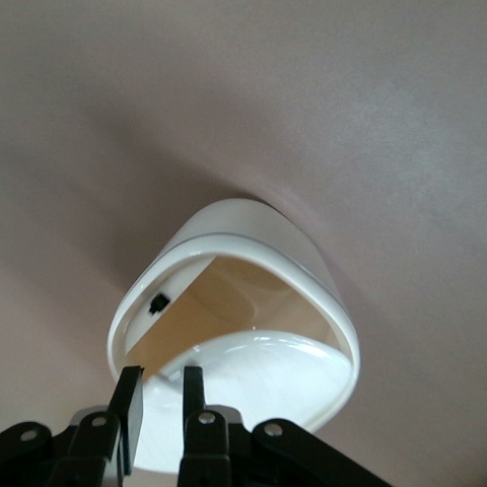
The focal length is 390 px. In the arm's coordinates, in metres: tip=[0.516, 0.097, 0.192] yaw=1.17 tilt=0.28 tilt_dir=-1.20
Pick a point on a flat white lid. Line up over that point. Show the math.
Flat white lid: pixel (266, 380)
Going straight down, the gripper lands at: (224, 235)
Offset right in the image ≈ 0.040 m
Offset up in the image ≈ -0.041 m
Image right, in the arm's axes = (cos(yaw), sin(yaw)) = (cos(1.17), sin(1.17)) = (0.390, 0.921)
Image up, in the arm's axes = (-sin(yaw), cos(yaw)) = (-0.921, 0.390)
Move = offset right · image right + offset up · image up = 0.040 · (0.390, 0.921) + (-0.041) · (-0.921, 0.390) = (0.053, 0.021) m
New position = tip + move = (0.516, 0.097) + (0.053, 0.021) = (0.569, 0.118) m
Length of the move = √(0.053² + 0.021²) = 0.057 m
Lined up before moving (within 0.02 m)? 0.057 ≥ 0.02, so no
